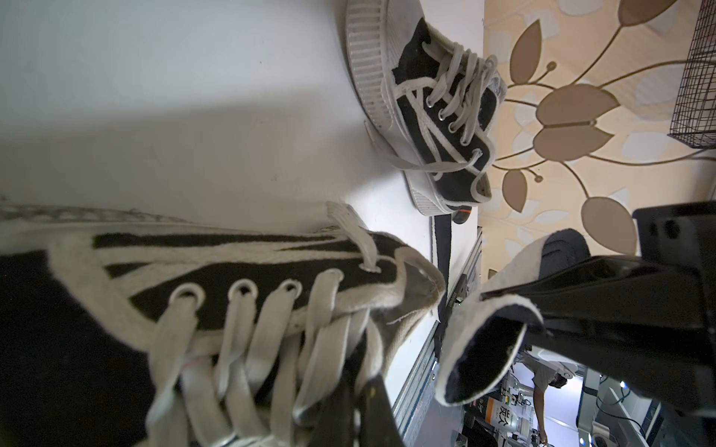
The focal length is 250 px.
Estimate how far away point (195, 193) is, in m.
0.112
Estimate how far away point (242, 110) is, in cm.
12.4
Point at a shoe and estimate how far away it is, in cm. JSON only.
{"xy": [431, 90], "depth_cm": 19.6}
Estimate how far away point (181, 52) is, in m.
0.101
